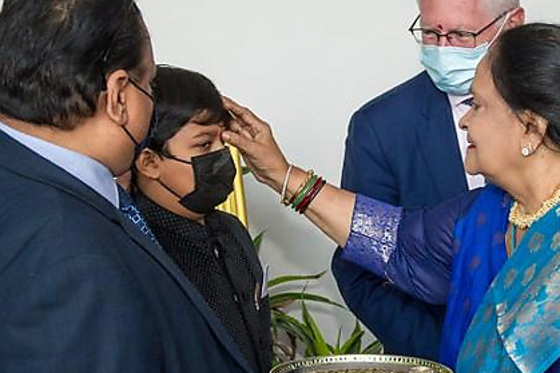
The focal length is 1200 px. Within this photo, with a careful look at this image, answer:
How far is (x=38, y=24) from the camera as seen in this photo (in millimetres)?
1417

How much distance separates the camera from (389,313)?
2.58 meters

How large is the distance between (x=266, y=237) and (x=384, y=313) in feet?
3.04

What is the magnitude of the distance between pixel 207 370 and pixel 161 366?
124 millimetres

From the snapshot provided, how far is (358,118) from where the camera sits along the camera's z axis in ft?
8.76

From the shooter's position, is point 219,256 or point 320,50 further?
point 320,50

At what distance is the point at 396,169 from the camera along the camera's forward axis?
2621 millimetres

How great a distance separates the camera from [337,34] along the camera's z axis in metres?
3.43

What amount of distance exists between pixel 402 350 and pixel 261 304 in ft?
1.58

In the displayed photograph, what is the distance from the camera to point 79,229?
137 cm

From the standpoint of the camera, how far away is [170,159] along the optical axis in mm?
2065

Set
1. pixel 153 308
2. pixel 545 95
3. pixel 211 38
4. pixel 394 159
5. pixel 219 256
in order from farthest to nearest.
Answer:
pixel 211 38 → pixel 394 159 → pixel 219 256 → pixel 545 95 → pixel 153 308

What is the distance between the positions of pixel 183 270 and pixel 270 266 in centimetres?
138

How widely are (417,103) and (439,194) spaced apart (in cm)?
21

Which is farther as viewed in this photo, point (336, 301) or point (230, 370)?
point (336, 301)

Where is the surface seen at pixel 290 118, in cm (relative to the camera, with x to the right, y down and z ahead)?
(3, -19, 342)

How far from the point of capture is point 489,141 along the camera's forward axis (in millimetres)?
1888

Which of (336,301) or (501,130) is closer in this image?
(501,130)

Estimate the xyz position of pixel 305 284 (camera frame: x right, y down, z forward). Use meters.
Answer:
(0.07, 0.28, 3.46)

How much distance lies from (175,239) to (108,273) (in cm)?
76

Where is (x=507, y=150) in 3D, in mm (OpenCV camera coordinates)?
(359, -57, 1876)

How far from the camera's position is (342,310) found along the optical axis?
350cm

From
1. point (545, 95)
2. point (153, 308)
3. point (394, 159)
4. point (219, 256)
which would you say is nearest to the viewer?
point (153, 308)
